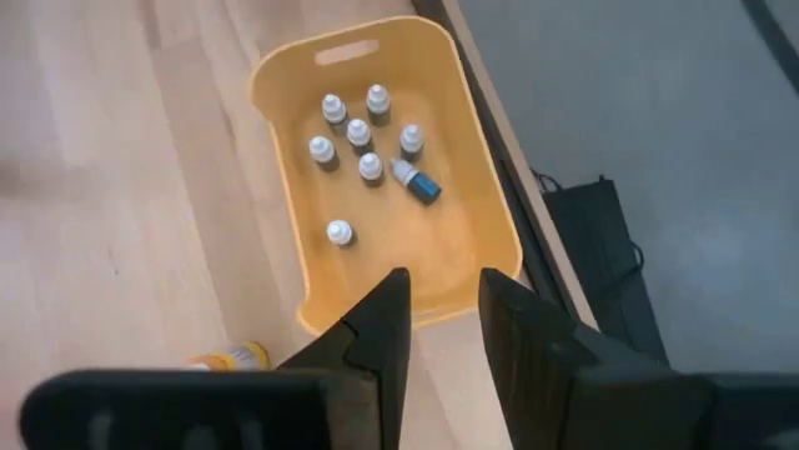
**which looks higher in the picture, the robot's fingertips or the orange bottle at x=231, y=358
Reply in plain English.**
In the picture, the robot's fingertips appear higher than the orange bottle at x=231, y=358.

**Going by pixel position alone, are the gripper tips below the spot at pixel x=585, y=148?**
Yes.

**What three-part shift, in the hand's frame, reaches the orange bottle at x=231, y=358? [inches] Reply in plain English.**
4.8 inches left, 4.8 inches down and 4.8 inches forward, relative to the hand.

